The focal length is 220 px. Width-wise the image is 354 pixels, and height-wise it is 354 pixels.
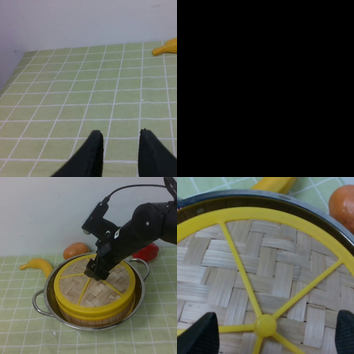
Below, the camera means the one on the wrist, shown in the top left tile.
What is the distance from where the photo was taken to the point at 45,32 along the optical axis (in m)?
0.613

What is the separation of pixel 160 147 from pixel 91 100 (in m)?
0.327

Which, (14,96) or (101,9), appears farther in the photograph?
(101,9)

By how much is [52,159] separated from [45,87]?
19.3cm

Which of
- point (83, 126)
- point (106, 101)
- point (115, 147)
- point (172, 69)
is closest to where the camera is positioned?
point (115, 147)

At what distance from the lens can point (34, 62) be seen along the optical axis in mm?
588

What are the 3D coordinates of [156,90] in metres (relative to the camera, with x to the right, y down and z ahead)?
(0.127, 0.004, 0.402)

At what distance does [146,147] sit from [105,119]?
27.7cm

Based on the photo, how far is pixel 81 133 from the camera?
1.158 ft

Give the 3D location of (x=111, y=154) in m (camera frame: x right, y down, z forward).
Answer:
(0.032, 0.093, 0.308)

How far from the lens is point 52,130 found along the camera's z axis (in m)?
0.371

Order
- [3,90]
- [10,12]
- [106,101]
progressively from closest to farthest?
[106,101] → [3,90] → [10,12]

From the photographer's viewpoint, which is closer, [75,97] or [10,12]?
[75,97]

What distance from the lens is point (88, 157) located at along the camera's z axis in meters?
0.086

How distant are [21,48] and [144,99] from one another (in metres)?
0.418

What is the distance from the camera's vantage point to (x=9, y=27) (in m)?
0.623

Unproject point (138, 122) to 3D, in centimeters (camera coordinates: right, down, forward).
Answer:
(7.9, 5.5, 34.6)

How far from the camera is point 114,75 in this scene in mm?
473

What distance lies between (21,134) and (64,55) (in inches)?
10.73

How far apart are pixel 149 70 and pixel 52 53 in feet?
0.918

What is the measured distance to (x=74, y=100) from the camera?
42.7 centimetres

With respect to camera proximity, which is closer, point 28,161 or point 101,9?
point 28,161

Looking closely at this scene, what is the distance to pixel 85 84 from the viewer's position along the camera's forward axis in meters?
0.465
